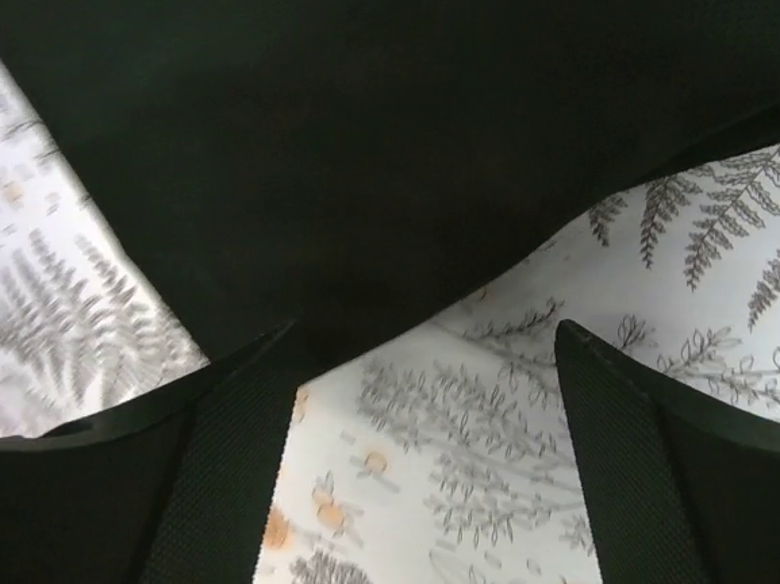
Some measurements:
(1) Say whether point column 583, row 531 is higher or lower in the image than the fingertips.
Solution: Lower
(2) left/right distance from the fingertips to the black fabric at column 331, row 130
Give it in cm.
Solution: 2.9 centimeters left
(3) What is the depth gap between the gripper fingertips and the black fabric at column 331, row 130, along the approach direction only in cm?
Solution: About 5.3 centimeters
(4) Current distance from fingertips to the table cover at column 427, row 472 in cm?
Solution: About 7.6 centimeters
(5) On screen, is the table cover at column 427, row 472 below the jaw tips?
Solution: Yes
